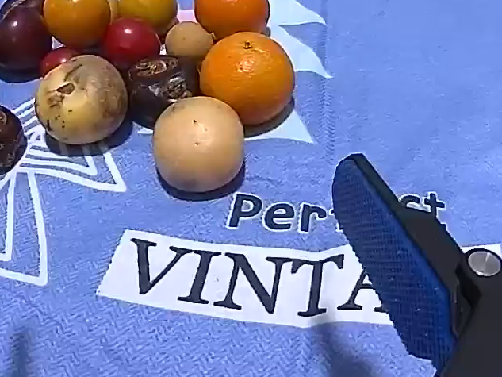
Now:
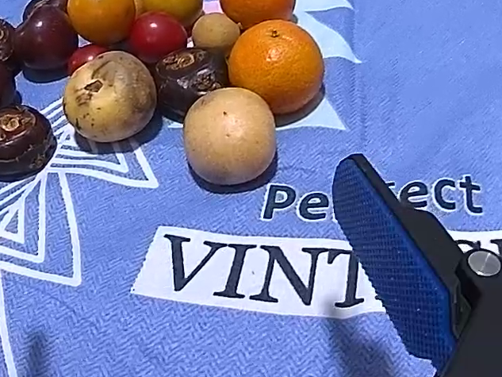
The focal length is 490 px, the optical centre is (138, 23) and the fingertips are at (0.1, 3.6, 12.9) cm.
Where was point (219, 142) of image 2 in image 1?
[187, 150]
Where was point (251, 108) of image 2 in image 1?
[220, 117]
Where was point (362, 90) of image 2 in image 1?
[331, 105]
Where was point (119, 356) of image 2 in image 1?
[83, 356]
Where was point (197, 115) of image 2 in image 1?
[167, 122]
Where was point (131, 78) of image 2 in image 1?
[103, 82]
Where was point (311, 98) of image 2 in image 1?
[280, 110]
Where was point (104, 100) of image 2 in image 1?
[75, 103]
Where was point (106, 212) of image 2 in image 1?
[73, 213]
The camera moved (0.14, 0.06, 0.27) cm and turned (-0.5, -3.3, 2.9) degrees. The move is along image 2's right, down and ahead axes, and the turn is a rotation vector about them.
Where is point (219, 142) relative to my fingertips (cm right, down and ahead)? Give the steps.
Same point in image 1: (187, 150)
Lens distortion: small
Without the rotation = (187, 150) rotated by (0.5, 3.3, -2.9) degrees = (222, 143)
Shift in x = 222 - 219 = 3 px, too small to triangulate
Depth: about 19.7 cm
Right of the camera = (x - centre x) * depth / focal length = (219 - 138) * 19.7 / 490 = 3.3 cm
Down from the camera = (y - centre y) * depth / focal length = (142 - 23) * 19.7 / 490 = 4.8 cm
From the fingertips = (right, down, depth) - fingertips = (3.3, 4.8, 19.7) - (0.1, 3.6, 12.9) = (3.2, 1.2, 6.8) cm
Between the fingers? no
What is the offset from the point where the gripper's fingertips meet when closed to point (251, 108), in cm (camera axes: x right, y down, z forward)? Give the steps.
Same point in image 1: (220, 117)
Lens distortion: small
Without the rotation = (220, 117) rotated by (0.5, 3.3, -2.9) degrees = (254, 109)
Shift in x = 254 - 251 = 3 px, too small to triangulate
Depth: about 20.3 cm
Right of the camera = (x - centre x) * depth / focal length = (251 - 138) * 20.3 / 490 = 4.7 cm
Down from the camera = (y - centre y) * depth / focal length = (108 - 23) * 20.3 / 490 = 3.5 cm
From the fingertips = (right, down, depth) - fingertips = (4.7, 3.5, 20.3) - (0.1, 3.6, 12.9) = (4.6, -0.1, 7.4) cm
Between the fingers? no
